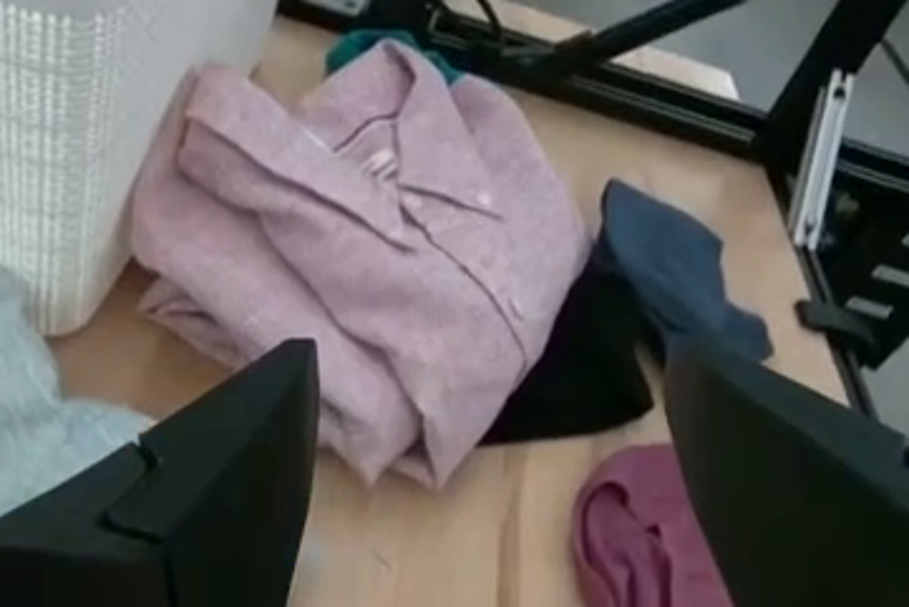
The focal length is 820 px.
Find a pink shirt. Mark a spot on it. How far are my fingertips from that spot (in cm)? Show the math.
Where the fingertips would meet: at (488, 364), depth: about 11.0 cm
Pink shirt: at (383, 253), depth: about 39.4 cm
Ahead = object depth - fingertip depth = 39.4 - 11.0 = 28.4 cm
Right of the fingertips: about -2.4 cm
Down from the fingertips: about -0.4 cm
Straight-line distance = sqrt(ahead^2 + right^2 + down^2) = sqrt(28.4^2 + (-2.4)^2 + (-0.4)^2) = 28.5 cm
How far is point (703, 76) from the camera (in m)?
0.86
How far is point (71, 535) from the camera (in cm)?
5.9
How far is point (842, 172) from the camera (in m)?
0.74
